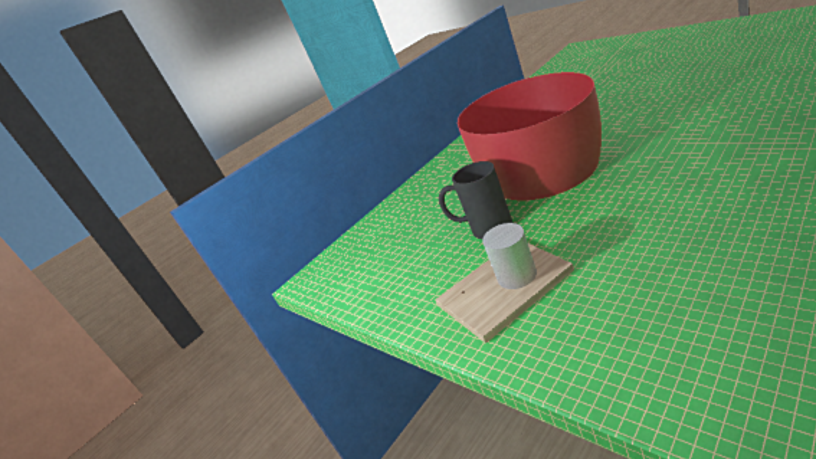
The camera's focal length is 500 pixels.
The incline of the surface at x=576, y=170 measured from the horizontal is 75 deg.
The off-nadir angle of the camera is 61 deg.
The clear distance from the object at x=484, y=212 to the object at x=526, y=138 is 23 mm.
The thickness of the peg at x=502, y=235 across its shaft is 54 mm.
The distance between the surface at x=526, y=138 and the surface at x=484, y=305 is 266 mm.
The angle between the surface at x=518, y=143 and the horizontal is 89 deg.
